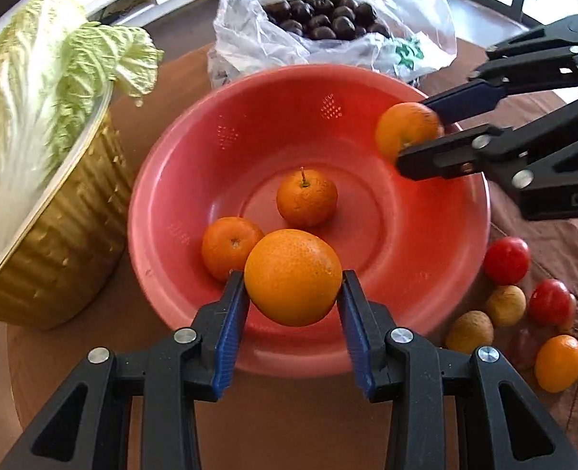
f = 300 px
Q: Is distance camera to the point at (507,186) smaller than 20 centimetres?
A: yes
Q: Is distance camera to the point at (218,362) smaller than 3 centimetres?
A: no
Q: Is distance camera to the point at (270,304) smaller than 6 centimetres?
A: no
